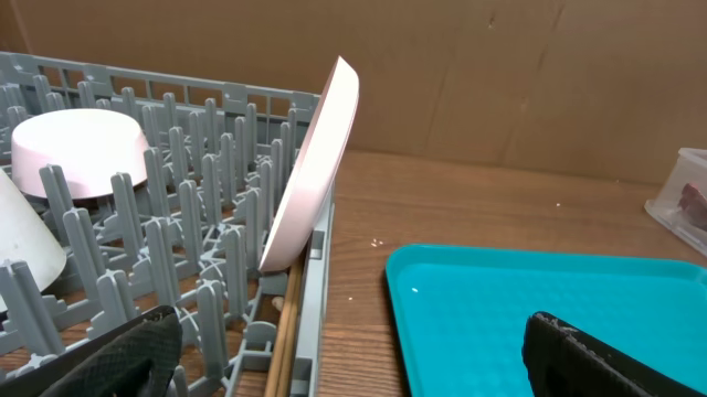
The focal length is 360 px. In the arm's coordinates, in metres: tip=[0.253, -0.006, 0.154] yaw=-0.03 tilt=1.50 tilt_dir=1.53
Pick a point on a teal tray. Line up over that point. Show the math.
Teal tray: at (467, 291)
Where the gripper would land: below the image
Gap right in the image ~ 0.136 m
Gap up in the image ~ 0.193 m
Image right, in the arm's axes = (cos(yaw), sin(yaw)) = (cos(-0.03), sin(-0.03)) = (1.000, -0.030)
Image up, in the arm's axes = (-sin(yaw), cos(yaw)) = (0.030, 1.000)
Move = gap right * image right + gap up * image up = 0.136 * (1.000, -0.030) + 0.193 * (0.030, 1.000) = (0.142, 0.189) m
Goal = tip + move = (0.253, -0.006) + (0.142, 0.189) = (0.395, 0.183) m
Distance to move = sqrt(0.142**2 + 0.189**2) = 0.236 m
Lined up to begin with (within 0.02 m)? 0.236 >= 0.02, so no
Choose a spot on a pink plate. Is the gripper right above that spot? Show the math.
Pink plate: at (333, 120)
Where the gripper would land: below the image
Gap right in the image ~ -0.015 m
Gap up in the image ~ 0.159 m
Image right, in the arm's axes = (cos(yaw), sin(yaw)) = (cos(-0.03), sin(-0.03)) = (1.000, -0.030)
Image up, in the arm's axes = (-sin(yaw), cos(yaw)) = (0.030, 1.000)
Move = gap right * image right + gap up * image up = -0.015 * (1.000, -0.030) + 0.159 * (0.030, 1.000) = (-0.010, 0.159) m
Goal = tip + move = (0.253, -0.006) + (-0.010, 0.159) = (0.243, 0.153) m
Distance to move = sqrt((-0.010)**2 + 0.159**2) = 0.159 m
Lined up (within 0.02 m)? 0.159 >= 0.02, so no
